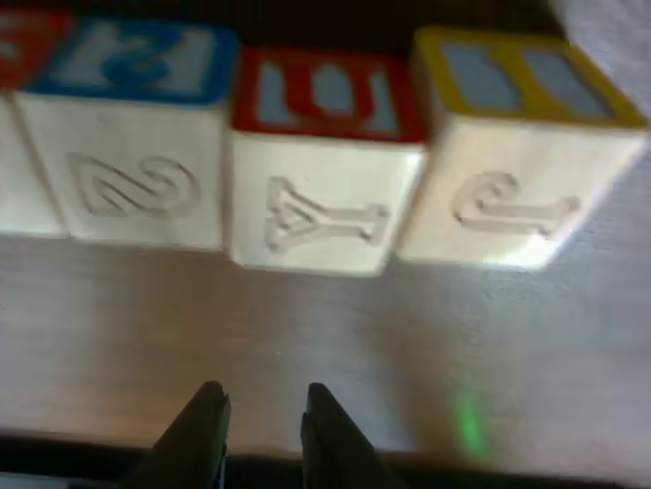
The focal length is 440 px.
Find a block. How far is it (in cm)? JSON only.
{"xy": [541, 133], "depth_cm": 6.1}
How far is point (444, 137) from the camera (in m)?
0.063
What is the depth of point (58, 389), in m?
0.213
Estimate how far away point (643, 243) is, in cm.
11.8
